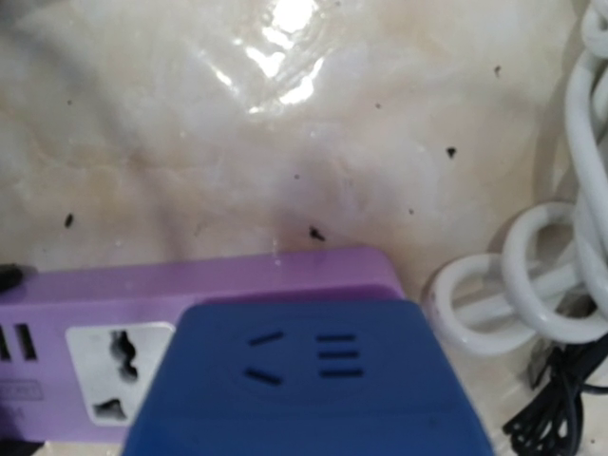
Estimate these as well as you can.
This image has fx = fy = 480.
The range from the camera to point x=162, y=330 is 12.9 centimeters.
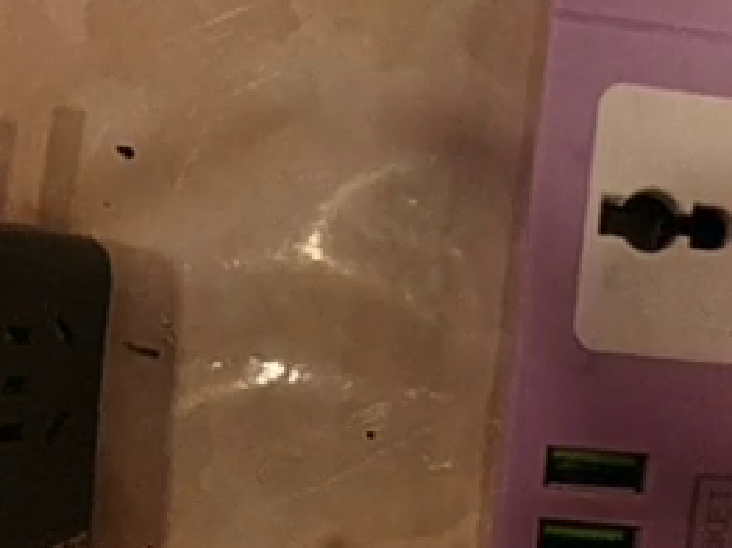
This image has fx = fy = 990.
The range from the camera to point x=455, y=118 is 15.3 centimeters.
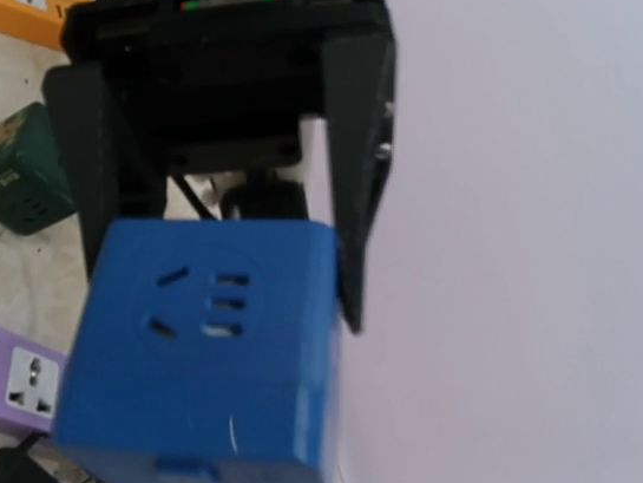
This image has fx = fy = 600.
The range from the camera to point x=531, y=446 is 64.9 centimeters.
